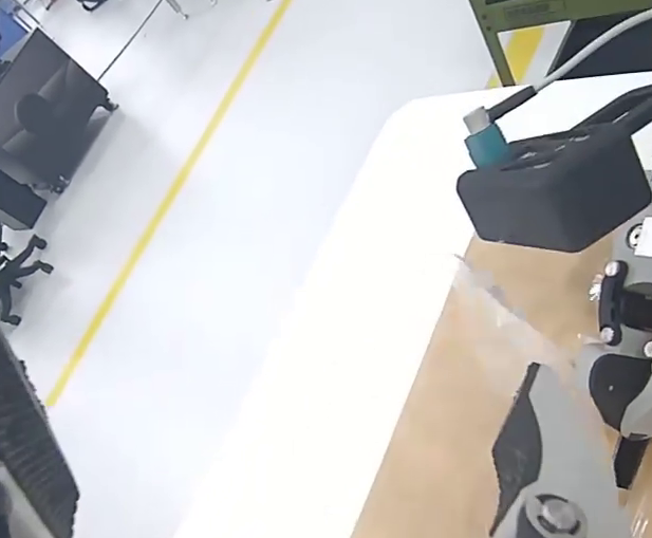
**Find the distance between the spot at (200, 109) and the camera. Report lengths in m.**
about 2.78 meters

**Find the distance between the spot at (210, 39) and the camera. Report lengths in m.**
about 3.20 meters

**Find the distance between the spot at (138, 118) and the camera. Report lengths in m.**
about 3.25 meters

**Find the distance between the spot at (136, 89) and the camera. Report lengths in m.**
about 3.56 meters

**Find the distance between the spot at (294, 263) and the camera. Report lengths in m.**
about 1.74 meters

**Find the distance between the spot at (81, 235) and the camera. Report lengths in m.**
about 2.85 meters

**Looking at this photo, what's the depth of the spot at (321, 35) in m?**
about 2.46 meters

